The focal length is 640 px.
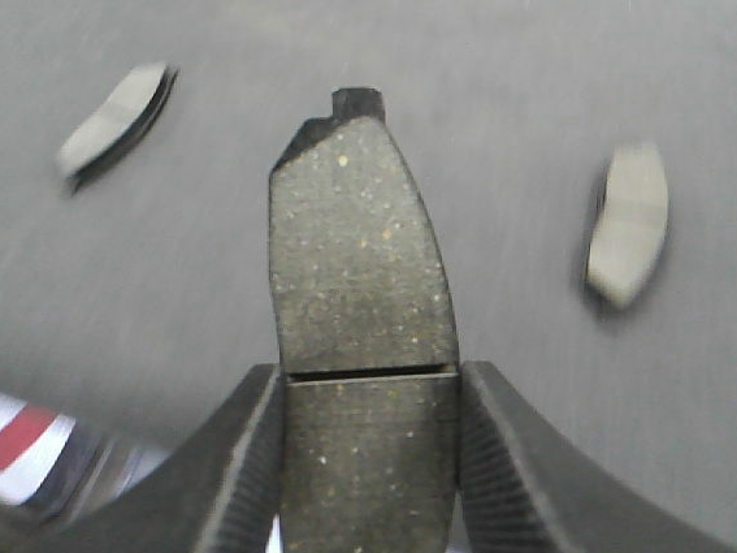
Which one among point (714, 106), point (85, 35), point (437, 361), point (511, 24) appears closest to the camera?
point (437, 361)

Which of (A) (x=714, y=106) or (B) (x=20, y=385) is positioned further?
(A) (x=714, y=106)

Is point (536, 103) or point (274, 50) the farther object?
point (274, 50)

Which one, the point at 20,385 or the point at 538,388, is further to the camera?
the point at 20,385

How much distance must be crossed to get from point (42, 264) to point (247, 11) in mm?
245

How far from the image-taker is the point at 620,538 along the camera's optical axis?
0.068m

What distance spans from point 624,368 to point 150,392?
0.238 meters

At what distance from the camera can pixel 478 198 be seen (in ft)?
1.229

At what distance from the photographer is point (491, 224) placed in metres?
0.364

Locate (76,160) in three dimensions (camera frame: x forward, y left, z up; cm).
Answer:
(41.3, 18.6, 7.4)

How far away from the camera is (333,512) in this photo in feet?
0.387

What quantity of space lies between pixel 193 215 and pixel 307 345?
0.295 meters

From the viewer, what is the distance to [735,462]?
0.941 feet

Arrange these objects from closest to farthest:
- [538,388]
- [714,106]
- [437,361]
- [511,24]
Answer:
[437,361] < [538,388] < [714,106] < [511,24]

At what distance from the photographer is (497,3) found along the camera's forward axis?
467mm

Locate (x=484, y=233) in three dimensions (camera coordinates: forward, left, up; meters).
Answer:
(0.362, -0.066, 0.024)

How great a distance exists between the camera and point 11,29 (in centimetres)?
51.3

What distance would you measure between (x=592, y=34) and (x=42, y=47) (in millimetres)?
409

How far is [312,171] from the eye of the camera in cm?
12.1

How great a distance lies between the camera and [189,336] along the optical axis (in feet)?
1.154

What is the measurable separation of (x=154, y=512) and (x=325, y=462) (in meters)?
0.047

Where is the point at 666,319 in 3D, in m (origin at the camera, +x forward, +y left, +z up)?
(0.323, -0.148, -0.021)

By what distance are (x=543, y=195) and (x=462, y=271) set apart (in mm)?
69
